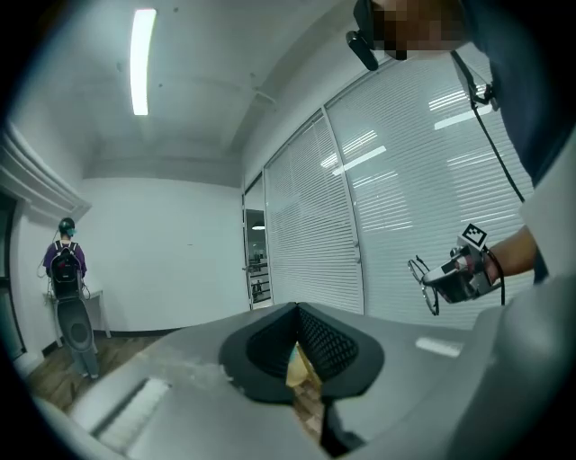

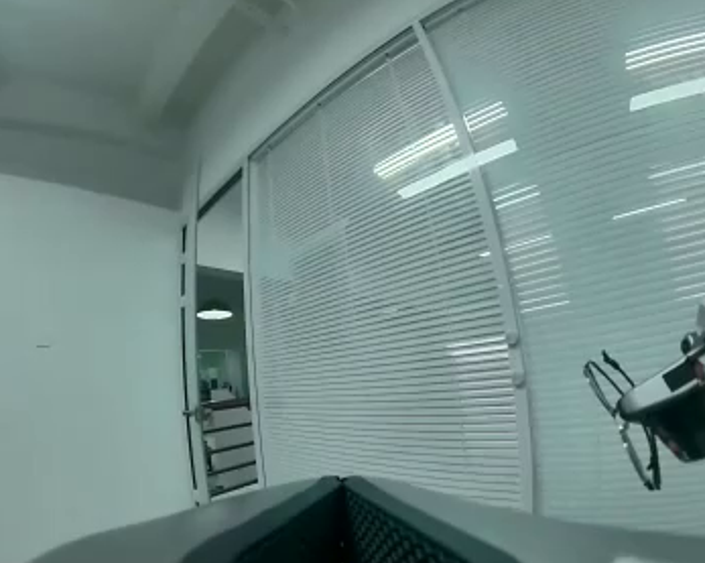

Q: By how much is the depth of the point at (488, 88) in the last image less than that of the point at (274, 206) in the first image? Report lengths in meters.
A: 0.73 metres
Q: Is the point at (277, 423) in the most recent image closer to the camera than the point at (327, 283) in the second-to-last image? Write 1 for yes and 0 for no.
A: 0
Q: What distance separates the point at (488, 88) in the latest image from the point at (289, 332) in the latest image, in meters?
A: approximately 1.15 metres
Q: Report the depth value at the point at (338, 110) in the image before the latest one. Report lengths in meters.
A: approximately 0.84 metres
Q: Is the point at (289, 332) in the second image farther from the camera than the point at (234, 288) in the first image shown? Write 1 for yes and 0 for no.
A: 0
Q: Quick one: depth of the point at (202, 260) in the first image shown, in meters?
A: approximately 1.98 metres
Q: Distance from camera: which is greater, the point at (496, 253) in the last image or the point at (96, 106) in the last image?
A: the point at (96, 106) in the last image
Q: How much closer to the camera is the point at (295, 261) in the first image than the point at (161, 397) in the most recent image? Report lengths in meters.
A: 0.49 metres
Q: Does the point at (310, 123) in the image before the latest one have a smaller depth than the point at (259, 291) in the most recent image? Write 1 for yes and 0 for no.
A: 1
